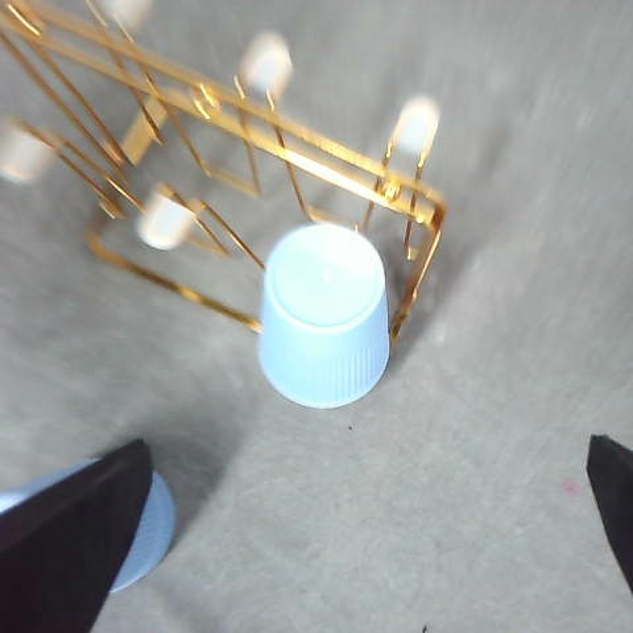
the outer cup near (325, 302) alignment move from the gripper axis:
0.02 metres to the left and 0.02 metres down.
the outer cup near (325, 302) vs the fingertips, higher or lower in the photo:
Higher.
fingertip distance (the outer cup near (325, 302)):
0.15 metres.
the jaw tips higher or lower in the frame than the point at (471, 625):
Higher.
